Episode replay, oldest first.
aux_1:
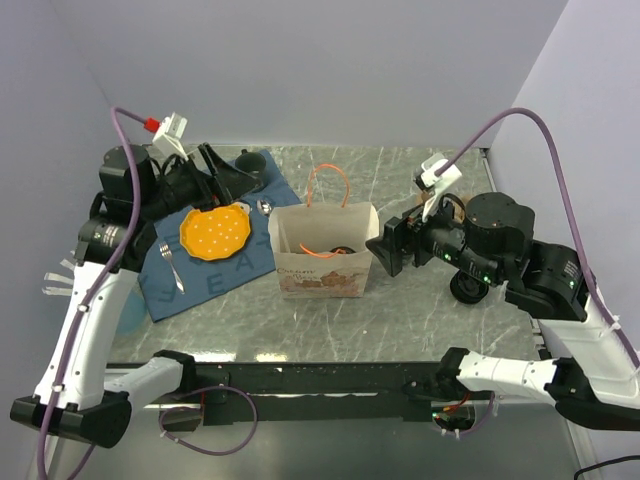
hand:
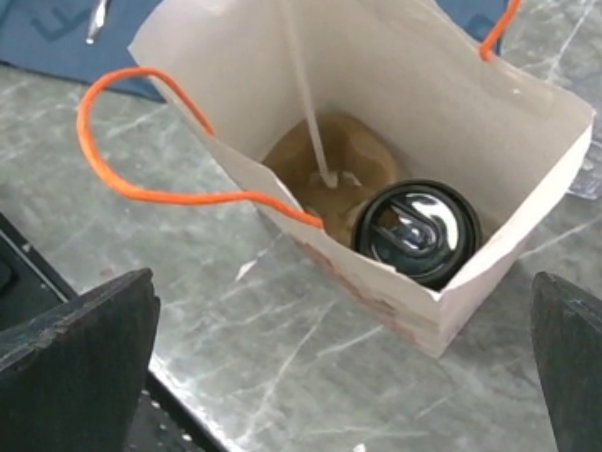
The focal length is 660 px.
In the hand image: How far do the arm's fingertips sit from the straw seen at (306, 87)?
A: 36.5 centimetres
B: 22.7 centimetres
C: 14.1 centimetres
A: 36.5 centimetres
